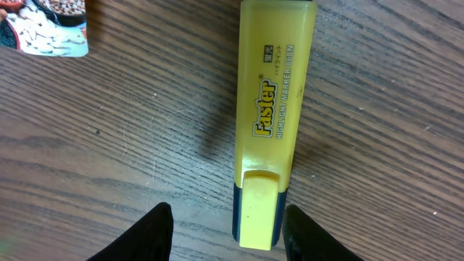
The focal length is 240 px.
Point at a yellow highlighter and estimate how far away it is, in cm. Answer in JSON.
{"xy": [278, 21], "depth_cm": 7.7}
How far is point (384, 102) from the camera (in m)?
0.096
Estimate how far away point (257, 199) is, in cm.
10.2
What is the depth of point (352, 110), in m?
0.099
